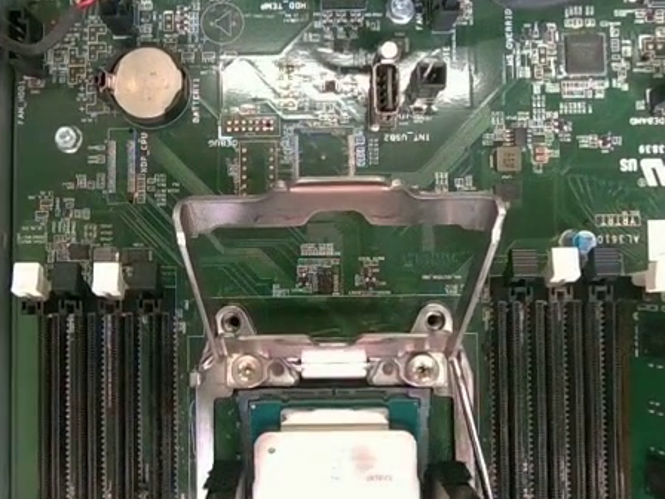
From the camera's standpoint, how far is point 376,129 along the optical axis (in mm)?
166

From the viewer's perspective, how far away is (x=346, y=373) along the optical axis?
15.7 centimetres

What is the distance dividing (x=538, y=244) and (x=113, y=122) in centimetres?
12.4

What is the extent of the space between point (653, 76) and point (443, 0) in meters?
0.065

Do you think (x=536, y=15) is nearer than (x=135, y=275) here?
No

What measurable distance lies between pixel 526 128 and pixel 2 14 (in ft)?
0.489

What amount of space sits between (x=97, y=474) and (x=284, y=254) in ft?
0.259

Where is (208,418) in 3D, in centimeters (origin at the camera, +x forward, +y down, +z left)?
(15.8, 4.6, 3.4)

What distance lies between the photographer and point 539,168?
0.547ft

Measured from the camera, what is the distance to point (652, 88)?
0.169 m

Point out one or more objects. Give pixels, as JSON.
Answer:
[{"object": "cpu cover", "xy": [337, 198]}]

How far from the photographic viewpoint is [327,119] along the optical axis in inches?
6.52

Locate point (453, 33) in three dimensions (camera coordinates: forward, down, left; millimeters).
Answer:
(168, -61, -34)

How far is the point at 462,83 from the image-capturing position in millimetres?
168

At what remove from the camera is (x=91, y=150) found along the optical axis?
16.3cm

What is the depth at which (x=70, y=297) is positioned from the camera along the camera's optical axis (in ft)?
0.493
